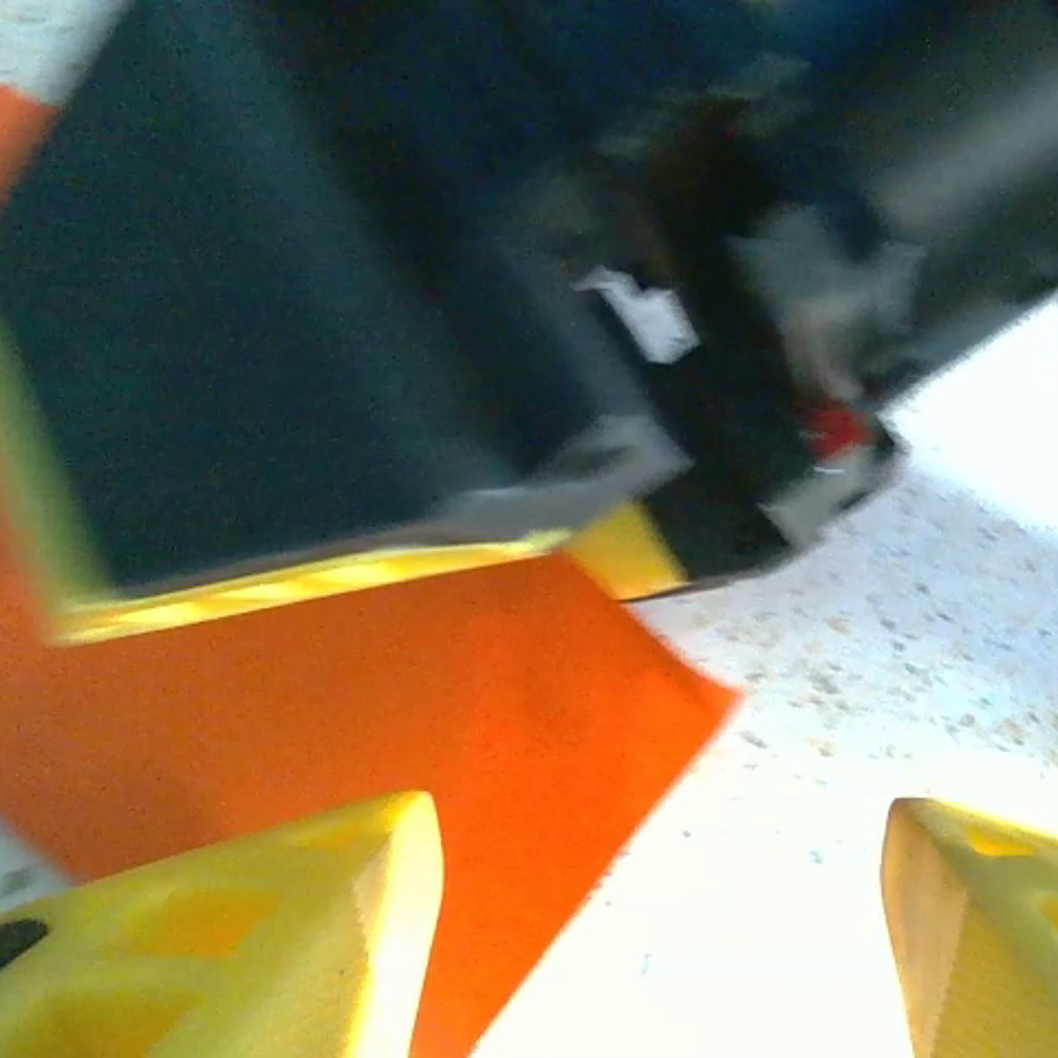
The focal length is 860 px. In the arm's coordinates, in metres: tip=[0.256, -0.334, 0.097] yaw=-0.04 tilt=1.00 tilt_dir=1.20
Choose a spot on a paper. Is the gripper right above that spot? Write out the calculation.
Paper: pixel (384, 706)
Where the gripper would land: (464, 879)
Gap right in the picture ≈ -0.018 m
Gap up in the picture ≈ 0.030 m
Picture right, in the arm's axes = (cos(yaw), sin(yaw)) = (cos(-0.04), sin(-0.04)) = (0.999, -0.040)
Picture up, in the arm's axes = (-sin(yaw), cos(yaw)) = (0.040, 0.999)
Move = gap right × picture right + gap up × picture up = -0.018 × (0.999, -0.040) + 0.030 × (0.040, 0.999) = (-0.017, 0.031) m
New position = tip + move = (0.256, -0.334) + (-0.017, 0.031) = (0.239, -0.303) m
Distance to move = √((-0.017)² + 0.031²) = 0.035 m
Lined up (within 0.02 m)? 0.035 ≥ 0.02, so no
